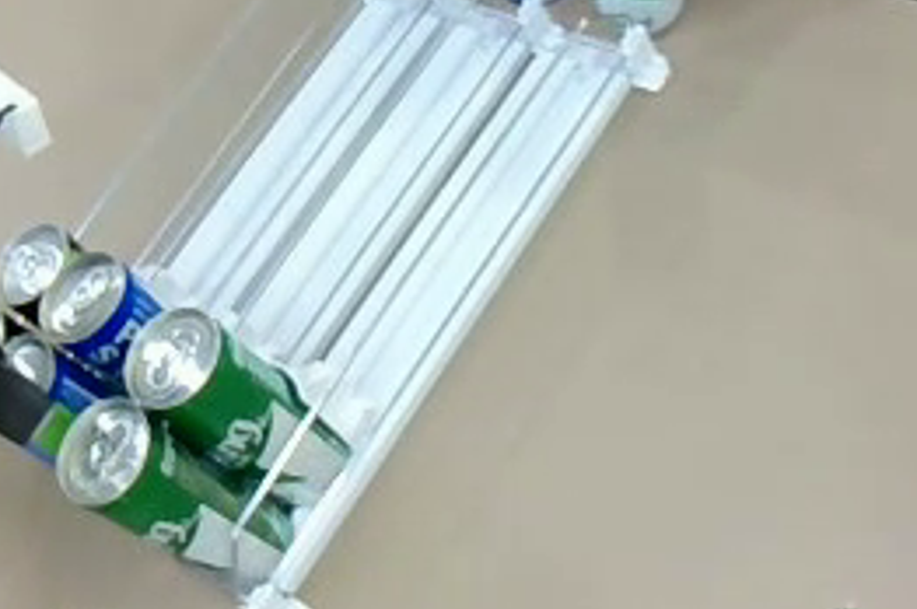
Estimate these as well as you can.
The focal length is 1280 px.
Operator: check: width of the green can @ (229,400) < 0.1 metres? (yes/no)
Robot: Yes
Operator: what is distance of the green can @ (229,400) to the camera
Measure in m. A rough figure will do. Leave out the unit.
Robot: 0.57
